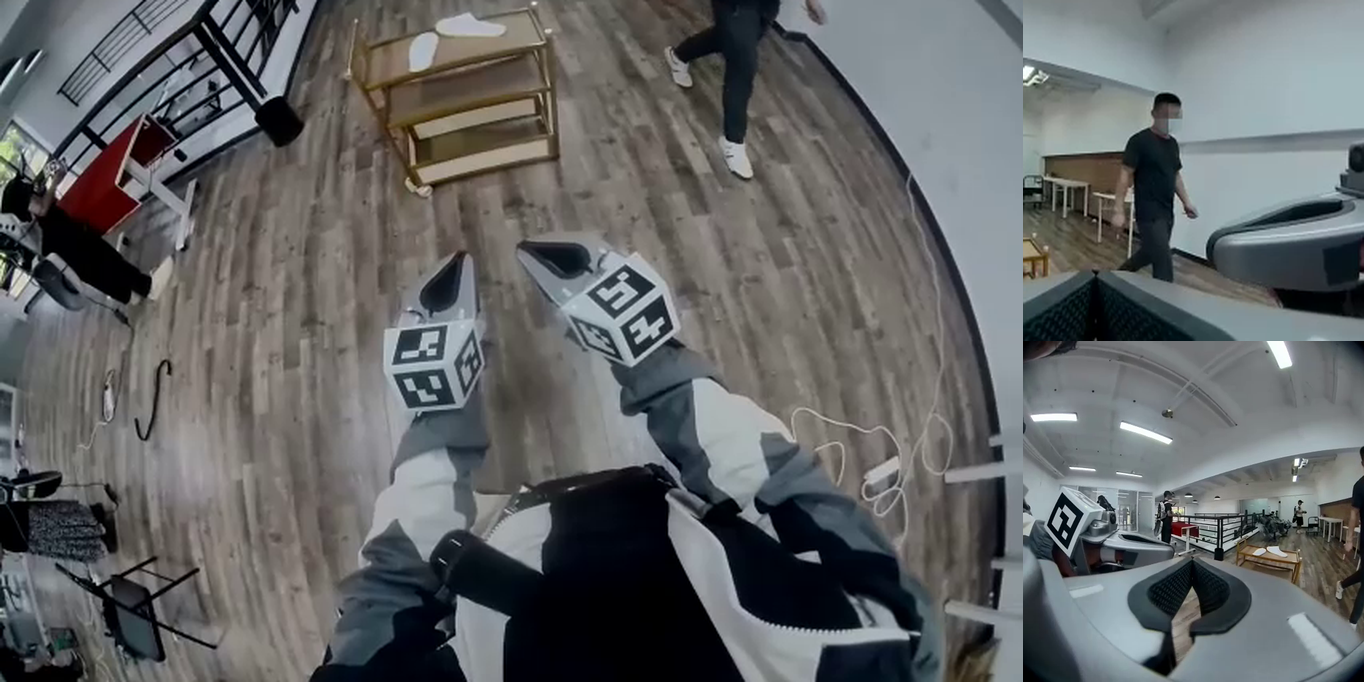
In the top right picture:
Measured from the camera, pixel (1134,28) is 2.66 m away.
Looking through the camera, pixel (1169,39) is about 3.08 m away.
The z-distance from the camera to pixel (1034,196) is 5.09 m.
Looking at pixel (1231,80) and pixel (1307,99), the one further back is pixel (1231,80).
